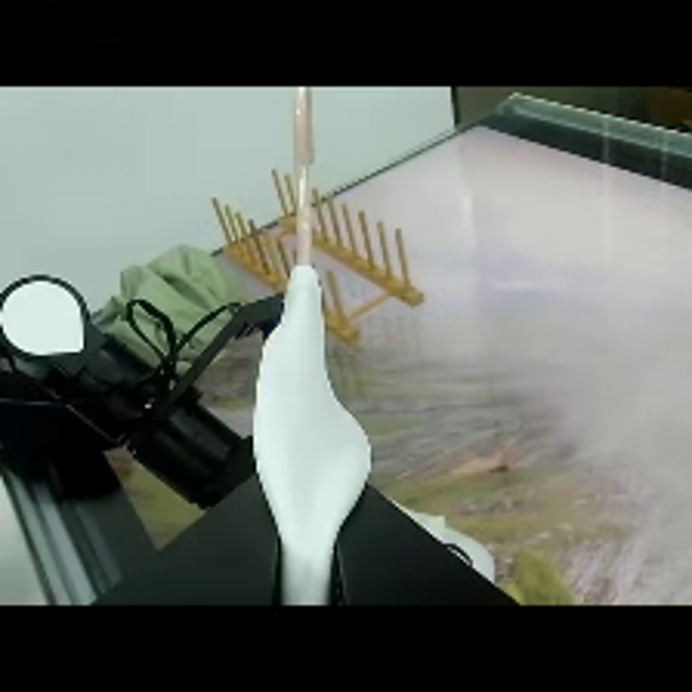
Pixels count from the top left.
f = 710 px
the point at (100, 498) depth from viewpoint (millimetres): 807
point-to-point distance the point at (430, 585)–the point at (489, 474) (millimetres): 594
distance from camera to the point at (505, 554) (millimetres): 624
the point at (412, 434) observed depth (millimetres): 771
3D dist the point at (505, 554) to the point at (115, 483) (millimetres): 442
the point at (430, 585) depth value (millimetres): 131
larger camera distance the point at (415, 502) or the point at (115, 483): point at (115, 483)
